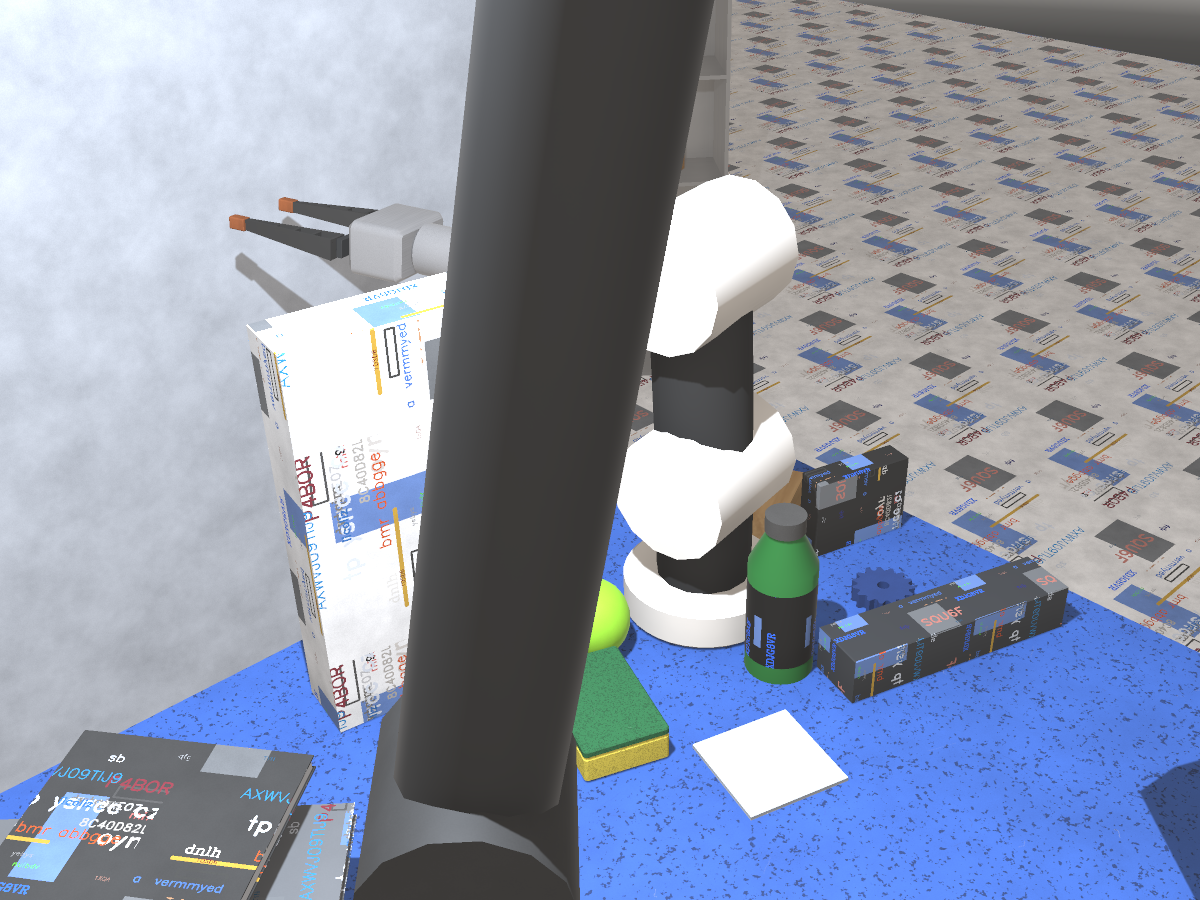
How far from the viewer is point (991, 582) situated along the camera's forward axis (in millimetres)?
1026

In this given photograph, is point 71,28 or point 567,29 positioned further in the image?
point 71,28

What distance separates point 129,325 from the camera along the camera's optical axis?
1230mm

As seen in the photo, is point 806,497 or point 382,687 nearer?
point 382,687

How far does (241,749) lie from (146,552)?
1.883 ft

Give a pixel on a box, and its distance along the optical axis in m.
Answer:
(854, 498), 1.116 m

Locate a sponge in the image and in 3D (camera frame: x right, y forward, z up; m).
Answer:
[615,718], at (0.011, 0.922, -0.186)

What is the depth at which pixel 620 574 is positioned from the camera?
1.114m

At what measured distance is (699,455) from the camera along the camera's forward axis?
95.4 cm

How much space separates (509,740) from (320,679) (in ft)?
1.472

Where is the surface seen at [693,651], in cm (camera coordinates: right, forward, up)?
(7.2, 102.5, -15.5)

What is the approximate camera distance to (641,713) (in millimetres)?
925

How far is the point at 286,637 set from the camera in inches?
59.01

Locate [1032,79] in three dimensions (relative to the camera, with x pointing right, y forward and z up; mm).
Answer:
(1624, 4990, 1391)

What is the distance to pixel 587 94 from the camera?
1.343 feet

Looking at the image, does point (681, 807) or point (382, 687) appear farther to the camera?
point (382, 687)

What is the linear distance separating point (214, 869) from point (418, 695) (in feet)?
0.865

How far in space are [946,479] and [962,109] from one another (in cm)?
250.9

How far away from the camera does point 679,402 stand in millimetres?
951
